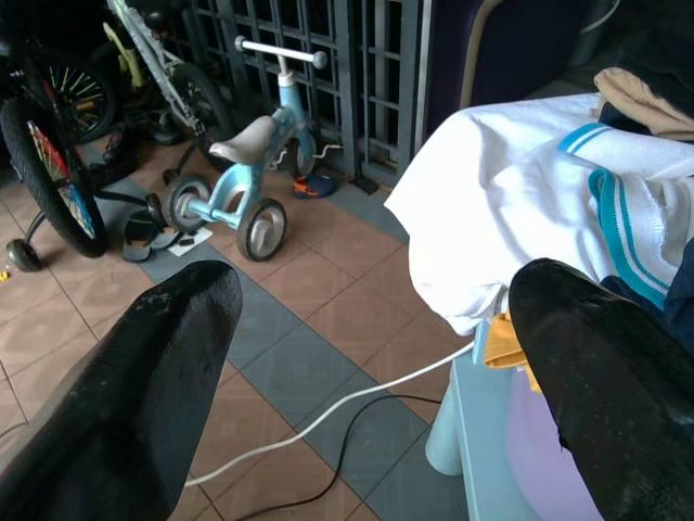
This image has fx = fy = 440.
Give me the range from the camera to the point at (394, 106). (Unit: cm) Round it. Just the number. 122
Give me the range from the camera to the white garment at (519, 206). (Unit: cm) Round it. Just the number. 31
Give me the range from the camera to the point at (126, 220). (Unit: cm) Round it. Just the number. 136
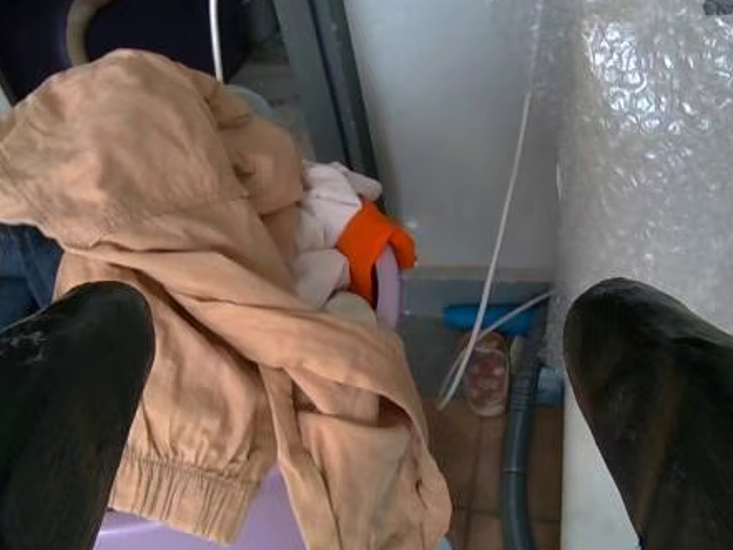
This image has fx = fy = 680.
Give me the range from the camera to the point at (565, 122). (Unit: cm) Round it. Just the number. 37
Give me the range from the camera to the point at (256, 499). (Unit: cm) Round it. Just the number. 42
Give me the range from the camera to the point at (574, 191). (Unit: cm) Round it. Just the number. 39
